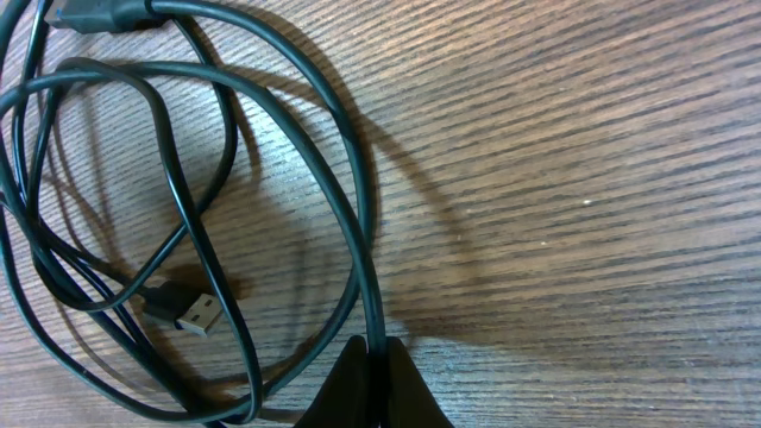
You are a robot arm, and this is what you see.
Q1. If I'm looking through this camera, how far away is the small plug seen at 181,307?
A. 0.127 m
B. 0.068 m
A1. A

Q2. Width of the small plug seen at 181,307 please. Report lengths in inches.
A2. 0.5 in

